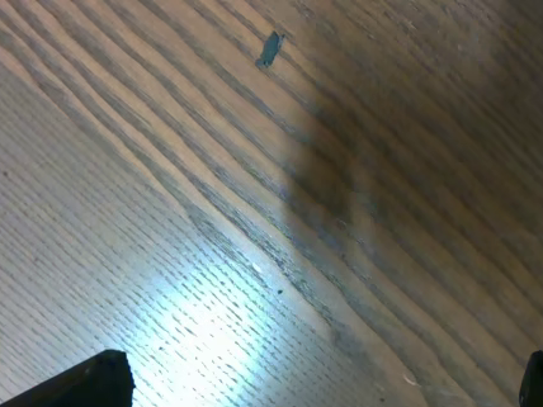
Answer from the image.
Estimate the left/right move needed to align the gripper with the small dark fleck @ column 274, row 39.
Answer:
1.7 centimeters to the left
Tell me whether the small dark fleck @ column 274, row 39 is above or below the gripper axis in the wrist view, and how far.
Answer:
6.8 centimeters up
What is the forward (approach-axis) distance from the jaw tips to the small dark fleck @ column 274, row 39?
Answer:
roughly 10.9 centimeters
